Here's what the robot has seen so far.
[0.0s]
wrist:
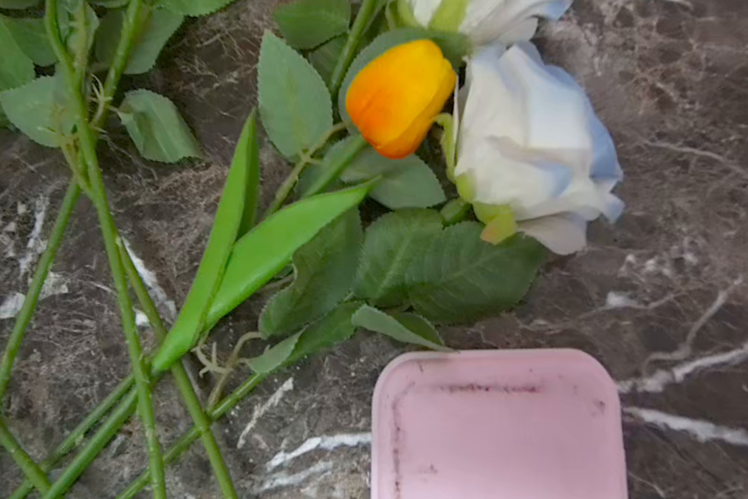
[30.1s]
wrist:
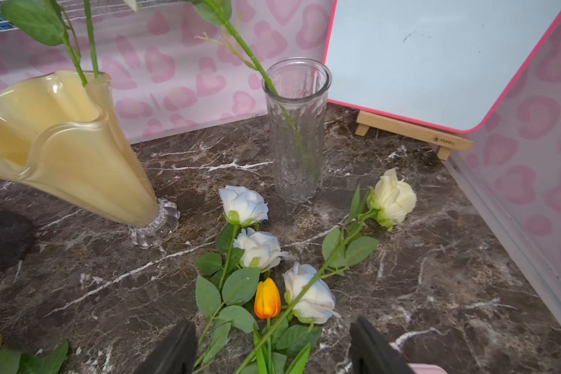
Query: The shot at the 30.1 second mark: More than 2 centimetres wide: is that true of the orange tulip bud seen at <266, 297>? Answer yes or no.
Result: yes
